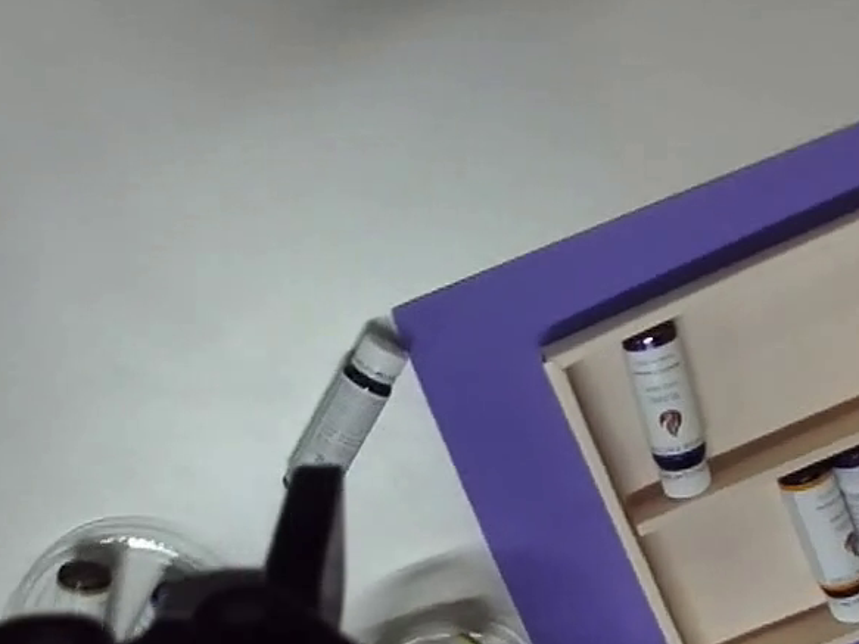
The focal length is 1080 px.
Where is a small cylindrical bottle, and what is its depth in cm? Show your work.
Position in the image: (650, 348)
Endpoints: (646, 330), (694, 496)
Apparent span = sqrt((694 - 646)^2 + (496 - 330)^2) = 173 px
True span ≈ 7.8 cm
Depth = focal length * true span / apparent span = 1080 * 7.8 / 173 = 48.7 cm
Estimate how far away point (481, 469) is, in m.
0.499
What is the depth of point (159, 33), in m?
0.447
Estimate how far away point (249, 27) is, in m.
0.448
